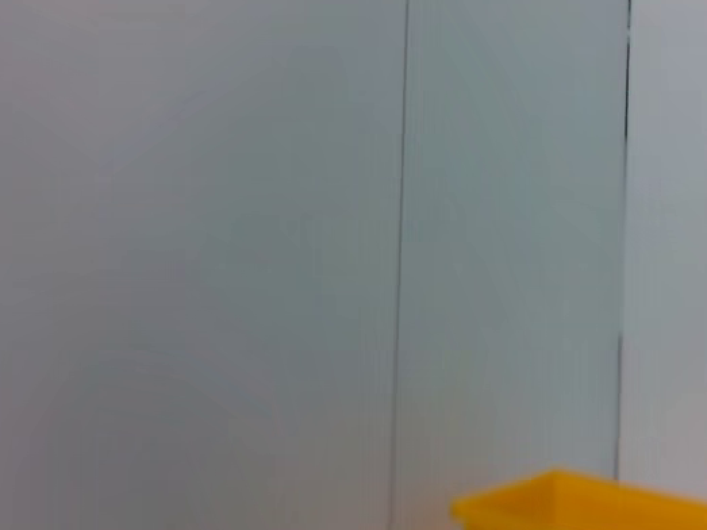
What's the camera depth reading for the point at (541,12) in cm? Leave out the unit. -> 77.5
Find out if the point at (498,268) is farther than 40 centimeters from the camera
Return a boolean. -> true
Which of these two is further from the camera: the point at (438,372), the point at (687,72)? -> point at (687,72)
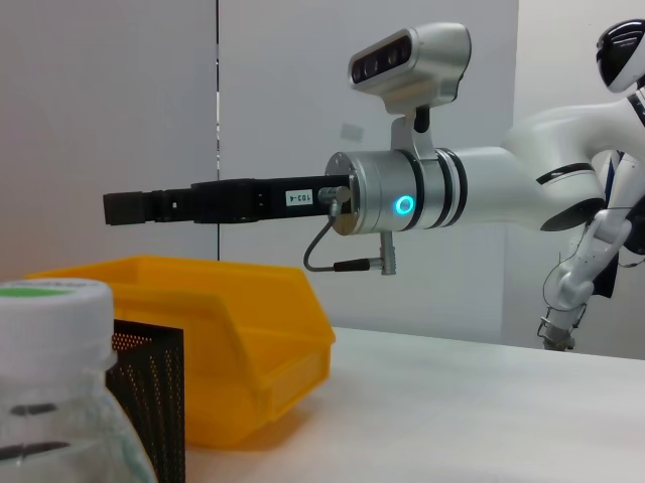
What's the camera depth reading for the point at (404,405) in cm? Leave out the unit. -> 55.5
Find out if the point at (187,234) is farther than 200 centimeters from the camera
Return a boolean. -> false
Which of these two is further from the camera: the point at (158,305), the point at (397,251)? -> point at (397,251)
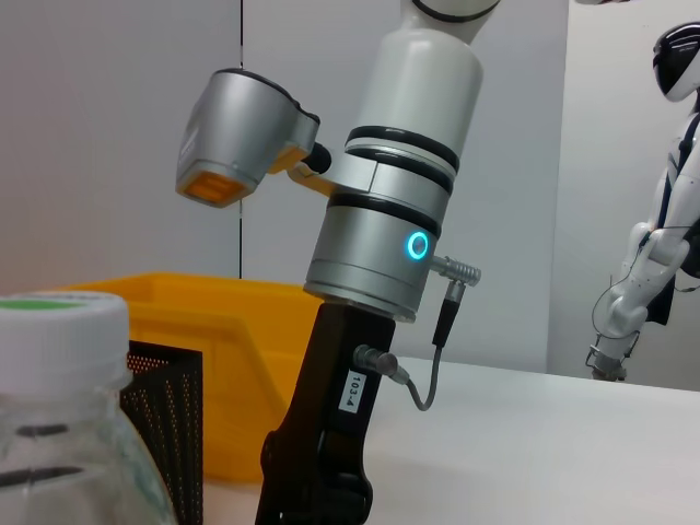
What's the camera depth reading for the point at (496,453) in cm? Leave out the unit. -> 52.5
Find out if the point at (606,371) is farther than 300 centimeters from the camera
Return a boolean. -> false
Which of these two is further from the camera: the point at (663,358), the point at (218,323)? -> point at (663,358)
